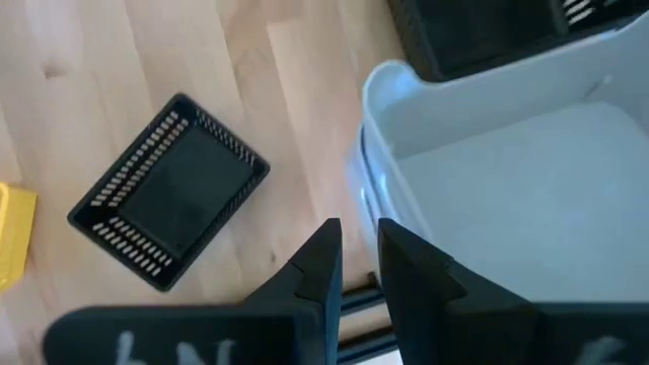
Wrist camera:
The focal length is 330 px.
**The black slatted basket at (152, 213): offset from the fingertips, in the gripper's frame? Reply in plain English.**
The gripper should go 7.5 in left, 3.8 in down and 8.6 in forward.

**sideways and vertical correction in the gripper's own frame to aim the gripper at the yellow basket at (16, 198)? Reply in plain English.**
The in-plane displacement from the gripper axis to the yellow basket at (16, 198) amounts to 11.7 in left and 2.6 in down.

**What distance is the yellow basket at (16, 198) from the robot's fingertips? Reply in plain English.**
14.1 in in a straight line.

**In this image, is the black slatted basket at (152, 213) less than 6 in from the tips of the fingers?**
Nope.

